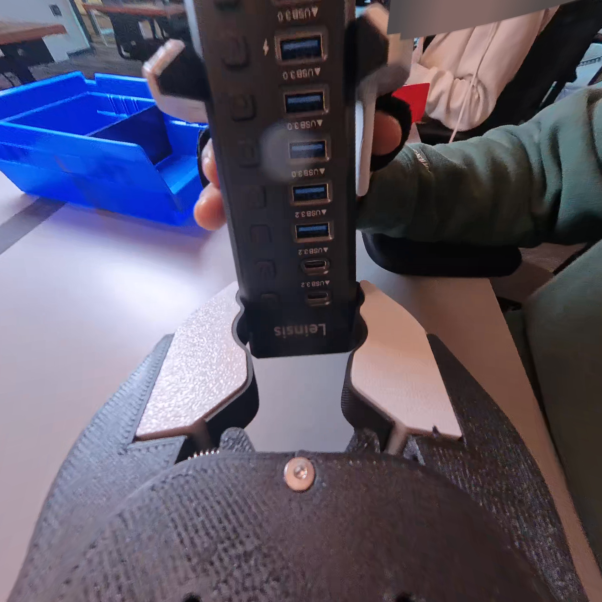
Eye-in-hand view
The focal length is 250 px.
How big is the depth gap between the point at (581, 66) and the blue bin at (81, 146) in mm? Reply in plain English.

Around 2148 millimetres, I think.

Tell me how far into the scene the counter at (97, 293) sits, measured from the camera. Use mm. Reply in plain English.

Around 263 millimetres.

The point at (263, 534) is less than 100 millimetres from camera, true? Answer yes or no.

yes

